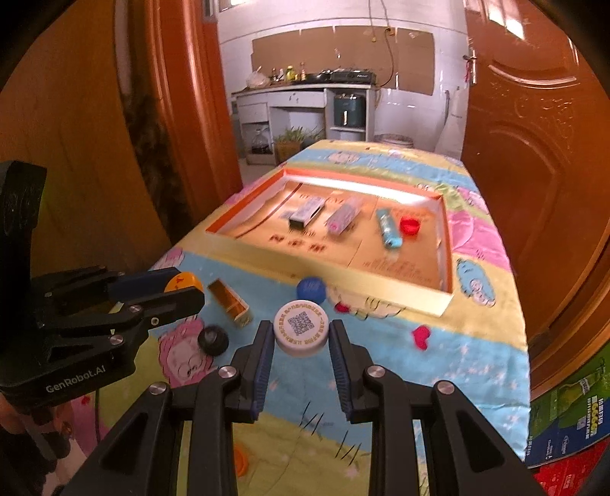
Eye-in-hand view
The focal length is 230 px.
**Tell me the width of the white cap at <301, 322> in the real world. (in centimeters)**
About 2.8 centimeters.

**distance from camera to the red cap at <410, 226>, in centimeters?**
About 31.0 centimeters.

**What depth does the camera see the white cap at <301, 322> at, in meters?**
About 0.119 meters.

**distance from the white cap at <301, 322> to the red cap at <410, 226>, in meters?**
About 0.261 meters.

